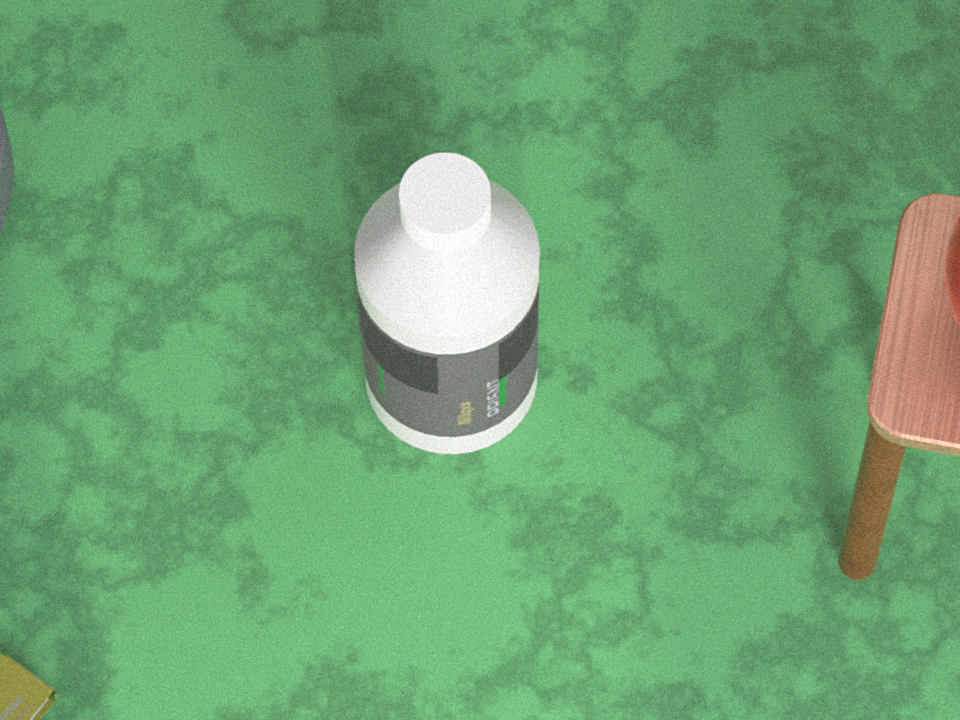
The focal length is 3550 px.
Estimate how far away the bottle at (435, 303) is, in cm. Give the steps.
Actual size ≈ 6.1 cm
Edge pixels: (358, 303), (538, 303)
Size in pixels = 538 − 358 = 180 px
Distance = focal length × actual size ÷ size in pixels = 3550 × 6.1 ÷ 180 = 120.3 cm
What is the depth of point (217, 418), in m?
1.29
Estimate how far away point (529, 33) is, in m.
1.35
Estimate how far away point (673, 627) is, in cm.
125.1
